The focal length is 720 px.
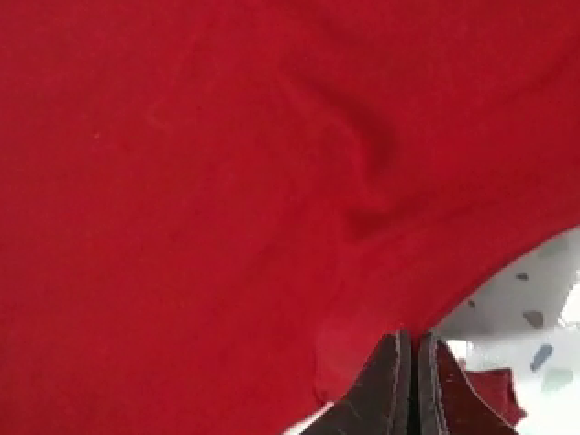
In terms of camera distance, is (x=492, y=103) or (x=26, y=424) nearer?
(x=492, y=103)

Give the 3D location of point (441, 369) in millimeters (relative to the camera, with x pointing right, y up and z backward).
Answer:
(25, -25, -115)

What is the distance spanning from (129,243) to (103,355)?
74mm

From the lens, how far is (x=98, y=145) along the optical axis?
0.434m

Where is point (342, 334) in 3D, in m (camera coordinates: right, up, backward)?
(0.028, -0.061, -0.377)

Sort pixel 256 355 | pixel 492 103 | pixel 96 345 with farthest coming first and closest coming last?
pixel 96 345, pixel 256 355, pixel 492 103

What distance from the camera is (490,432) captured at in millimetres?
88

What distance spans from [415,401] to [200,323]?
0.320 meters

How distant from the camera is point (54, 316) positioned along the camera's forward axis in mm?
468

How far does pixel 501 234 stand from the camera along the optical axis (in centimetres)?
33.0

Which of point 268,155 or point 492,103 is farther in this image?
point 268,155

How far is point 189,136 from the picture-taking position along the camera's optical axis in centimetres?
40.6

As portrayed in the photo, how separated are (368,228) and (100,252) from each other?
0.167 metres

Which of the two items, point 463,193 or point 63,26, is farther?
point 63,26

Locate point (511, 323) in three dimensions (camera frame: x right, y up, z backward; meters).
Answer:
(0.109, -0.053, -0.344)

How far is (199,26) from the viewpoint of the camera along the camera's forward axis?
394 millimetres

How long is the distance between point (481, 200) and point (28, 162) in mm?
271

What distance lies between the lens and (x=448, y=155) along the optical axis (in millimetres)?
343

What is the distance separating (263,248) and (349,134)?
0.079 m

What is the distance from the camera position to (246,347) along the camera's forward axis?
41.0 cm

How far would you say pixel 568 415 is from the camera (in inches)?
13.27

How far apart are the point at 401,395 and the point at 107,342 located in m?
0.371

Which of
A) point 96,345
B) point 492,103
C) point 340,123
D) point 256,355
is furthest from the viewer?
point 96,345
